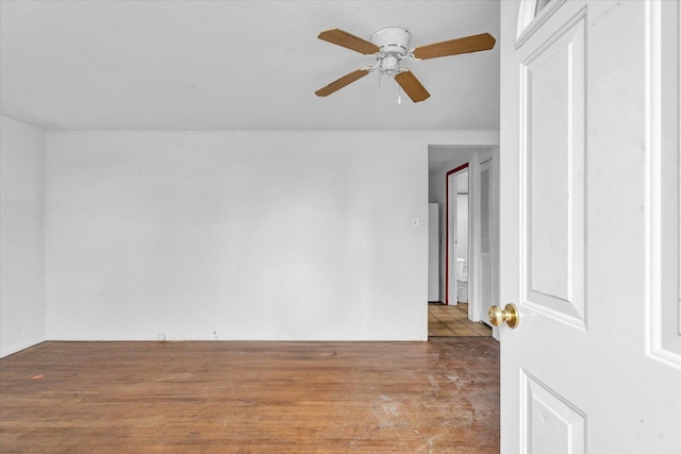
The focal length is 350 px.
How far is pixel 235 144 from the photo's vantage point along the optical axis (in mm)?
3945

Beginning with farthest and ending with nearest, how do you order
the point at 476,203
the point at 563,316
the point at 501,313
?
1. the point at 476,203
2. the point at 501,313
3. the point at 563,316

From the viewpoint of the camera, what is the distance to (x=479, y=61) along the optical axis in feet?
7.54

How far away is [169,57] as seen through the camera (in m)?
2.24

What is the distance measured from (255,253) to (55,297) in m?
2.26

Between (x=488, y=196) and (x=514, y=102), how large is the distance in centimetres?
372

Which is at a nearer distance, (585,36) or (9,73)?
(585,36)

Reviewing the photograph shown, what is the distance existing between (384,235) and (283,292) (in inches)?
51.2

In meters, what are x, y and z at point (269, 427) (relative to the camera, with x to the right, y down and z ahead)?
(-0.44, 1.25, 2.18)

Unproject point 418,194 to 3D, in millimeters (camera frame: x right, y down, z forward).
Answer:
(874, -369, 3910)

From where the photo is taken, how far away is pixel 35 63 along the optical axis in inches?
91.6

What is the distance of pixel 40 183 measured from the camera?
3.85m

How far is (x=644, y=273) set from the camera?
22.0 inches

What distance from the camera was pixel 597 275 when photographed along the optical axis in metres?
0.65

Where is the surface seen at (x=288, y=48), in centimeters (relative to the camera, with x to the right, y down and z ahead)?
(-31, -108, 212)

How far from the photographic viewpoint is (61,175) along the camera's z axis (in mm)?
3914

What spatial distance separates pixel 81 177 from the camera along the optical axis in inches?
154

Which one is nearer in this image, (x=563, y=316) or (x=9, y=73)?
(x=563, y=316)

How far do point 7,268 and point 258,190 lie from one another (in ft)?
8.29

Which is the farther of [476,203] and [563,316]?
[476,203]

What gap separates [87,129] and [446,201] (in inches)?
201

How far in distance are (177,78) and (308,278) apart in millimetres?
2296

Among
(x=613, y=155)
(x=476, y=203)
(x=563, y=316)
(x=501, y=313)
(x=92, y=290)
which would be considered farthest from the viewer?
(x=476, y=203)
